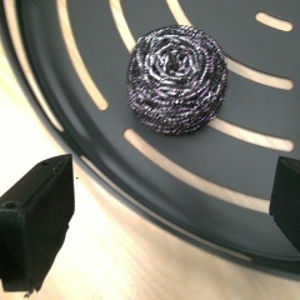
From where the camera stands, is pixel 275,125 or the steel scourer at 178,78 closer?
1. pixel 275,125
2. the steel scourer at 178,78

2

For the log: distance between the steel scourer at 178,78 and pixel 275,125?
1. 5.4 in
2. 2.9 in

2

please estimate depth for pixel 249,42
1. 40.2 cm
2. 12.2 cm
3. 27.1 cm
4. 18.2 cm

4

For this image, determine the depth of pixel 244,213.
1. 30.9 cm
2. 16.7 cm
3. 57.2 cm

2

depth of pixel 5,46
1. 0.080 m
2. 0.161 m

2

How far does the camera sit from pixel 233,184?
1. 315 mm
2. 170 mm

2

